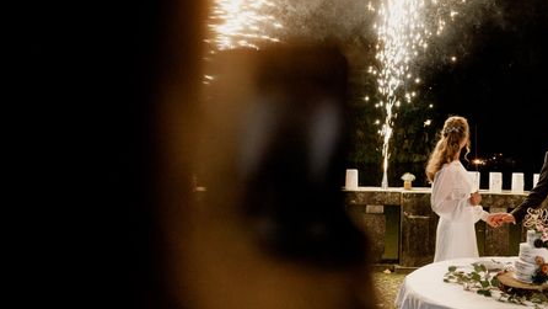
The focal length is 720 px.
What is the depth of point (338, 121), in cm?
165.6
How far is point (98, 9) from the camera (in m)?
1.47
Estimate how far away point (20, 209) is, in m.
1.44
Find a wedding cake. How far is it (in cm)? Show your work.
Pixel: (538, 251)
Edge pixels: (537, 209), (538, 283)
Apparent size = √((538 - 537)² + (283 - 209)²) = 74 px
Real size ≈ 40.8 cm
Depth = focal length · real size / apparent size = 720 · 40.8 / 74 = 397.0 cm
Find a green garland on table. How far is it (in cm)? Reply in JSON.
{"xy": [514, 294], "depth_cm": 378.3}
